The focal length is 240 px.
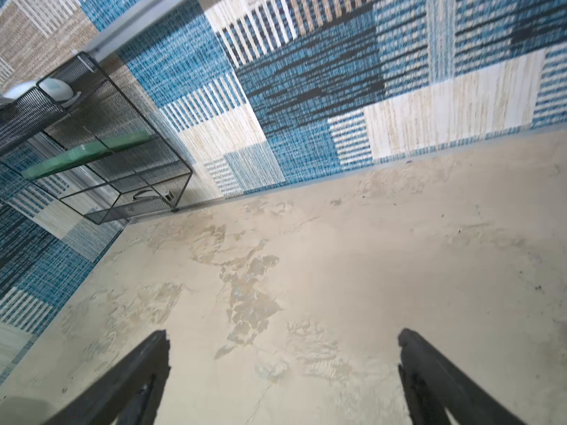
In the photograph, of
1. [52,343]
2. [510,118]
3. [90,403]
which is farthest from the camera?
[52,343]

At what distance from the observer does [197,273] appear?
0.51 meters

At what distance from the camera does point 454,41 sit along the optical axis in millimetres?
358

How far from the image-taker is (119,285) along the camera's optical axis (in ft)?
1.98

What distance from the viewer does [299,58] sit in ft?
1.38

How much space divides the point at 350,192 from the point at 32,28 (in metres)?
0.70

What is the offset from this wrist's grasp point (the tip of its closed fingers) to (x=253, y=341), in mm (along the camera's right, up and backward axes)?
(-44, -126, -254)

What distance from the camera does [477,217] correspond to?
33.1 cm

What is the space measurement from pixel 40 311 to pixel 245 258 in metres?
0.63

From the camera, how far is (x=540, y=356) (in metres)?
0.22

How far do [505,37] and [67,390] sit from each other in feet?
2.97

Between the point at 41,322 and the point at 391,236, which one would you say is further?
the point at 41,322

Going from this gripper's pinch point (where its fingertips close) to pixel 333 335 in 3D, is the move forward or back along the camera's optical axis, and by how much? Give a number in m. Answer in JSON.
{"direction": "forward", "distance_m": 0.214}

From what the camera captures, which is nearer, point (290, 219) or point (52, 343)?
point (290, 219)

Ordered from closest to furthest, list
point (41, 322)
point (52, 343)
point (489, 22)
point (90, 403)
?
1. point (90, 403)
2. point (489, 22)
3. point (52, 343)
4. point (41, 322)

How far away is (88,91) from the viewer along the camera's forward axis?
1.700ft

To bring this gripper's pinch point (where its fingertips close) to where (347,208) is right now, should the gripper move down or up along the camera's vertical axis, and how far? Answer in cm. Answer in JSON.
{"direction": "up", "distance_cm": 5.7}

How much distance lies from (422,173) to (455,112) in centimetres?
11.6

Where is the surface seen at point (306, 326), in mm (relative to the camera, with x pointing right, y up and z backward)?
(31, -147, -332)

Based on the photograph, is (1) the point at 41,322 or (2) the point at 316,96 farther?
(1) the point at 41,322

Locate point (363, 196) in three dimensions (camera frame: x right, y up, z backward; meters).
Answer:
(0.150, 0.027, -0.446)

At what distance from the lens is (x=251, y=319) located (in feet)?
1.24

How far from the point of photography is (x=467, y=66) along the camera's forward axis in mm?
373

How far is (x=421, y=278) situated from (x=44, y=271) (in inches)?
36.36

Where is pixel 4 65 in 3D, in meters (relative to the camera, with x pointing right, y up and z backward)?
(-0.638, 0.313, -0.544)

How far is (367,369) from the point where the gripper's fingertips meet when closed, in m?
0.23

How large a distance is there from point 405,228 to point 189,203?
608mm
